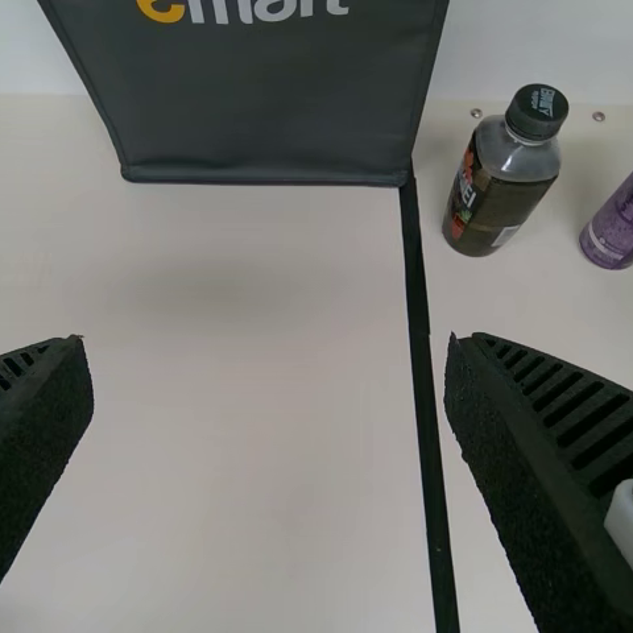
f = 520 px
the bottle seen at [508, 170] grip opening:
71 mm
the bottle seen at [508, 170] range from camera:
401 mm
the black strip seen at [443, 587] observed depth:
387 mm
